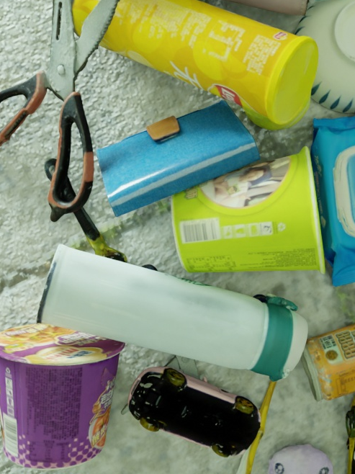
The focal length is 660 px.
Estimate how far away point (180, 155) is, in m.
0.56
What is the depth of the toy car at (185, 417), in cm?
58.9
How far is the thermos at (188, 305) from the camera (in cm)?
56.4
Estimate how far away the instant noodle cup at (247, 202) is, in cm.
58.0
